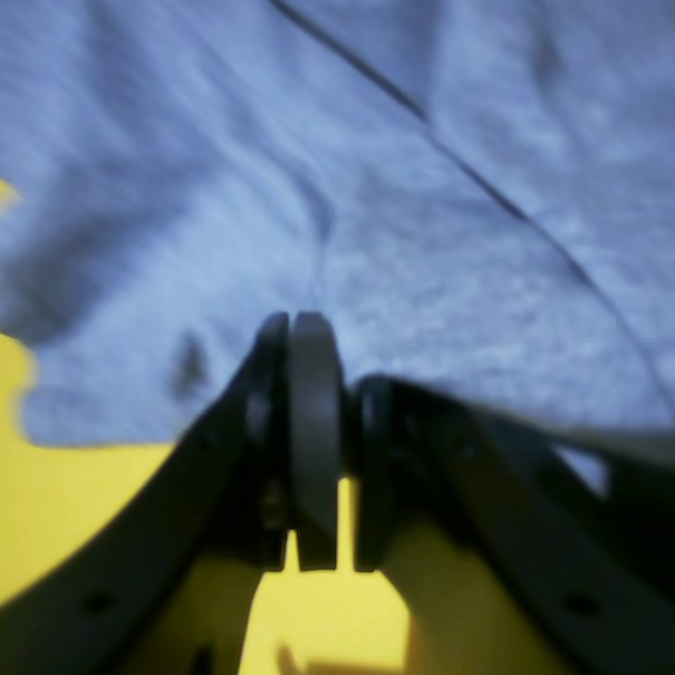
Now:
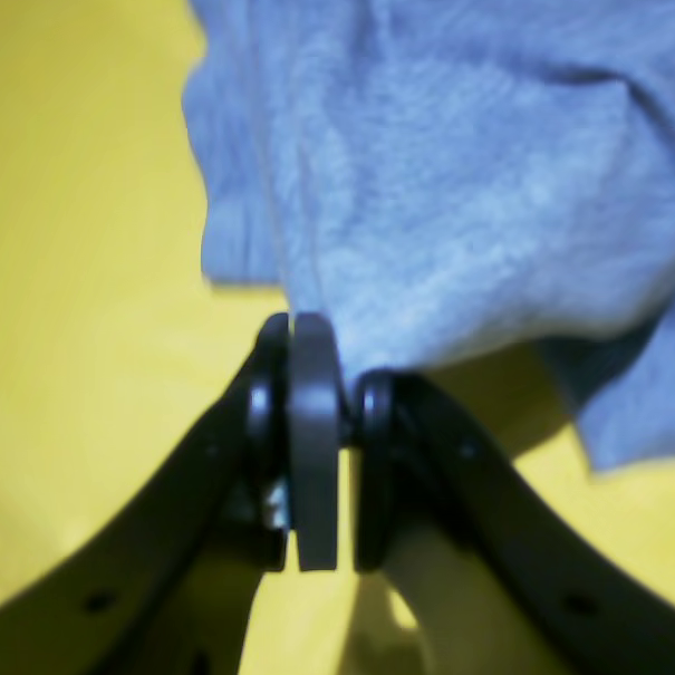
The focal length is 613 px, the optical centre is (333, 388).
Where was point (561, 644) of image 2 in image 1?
on the gripper
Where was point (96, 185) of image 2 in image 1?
[22, 518]
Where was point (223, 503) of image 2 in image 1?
on the gripper
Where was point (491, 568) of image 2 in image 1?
on the gripper
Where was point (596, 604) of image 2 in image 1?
on the gripper
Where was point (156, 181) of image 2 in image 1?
[79, 508]
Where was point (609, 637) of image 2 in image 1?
on the gripper
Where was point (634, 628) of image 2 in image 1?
on the gripper
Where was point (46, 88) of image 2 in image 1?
out of view
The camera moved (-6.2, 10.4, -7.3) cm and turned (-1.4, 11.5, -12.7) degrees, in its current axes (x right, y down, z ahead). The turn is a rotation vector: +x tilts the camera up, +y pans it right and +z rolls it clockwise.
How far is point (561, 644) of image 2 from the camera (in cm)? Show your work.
In image 1: it moves with the camera, so can't triangulate
Estimated depth ≈ 5.4 cm
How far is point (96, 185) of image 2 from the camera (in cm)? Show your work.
In image 1: (22, 518)
Lens distortion: small
Corrected for the turn = (22, 518) rotated by (1.4, -11.5, 12.7) degrees = (-174, 424)
Parallax in x = -174 - 96 = -270 px
Pixels from centre = -174 - 333 = -507 px
Depth = (focal length × move right - pixels from centre × move ahead) / parallax = (613 × (-6.2) - (-507) × (-7.3)) / (-270) = (-3800.6 - 3701.1) / (-270) = -7501.7 / (-270) = 27.8 cm
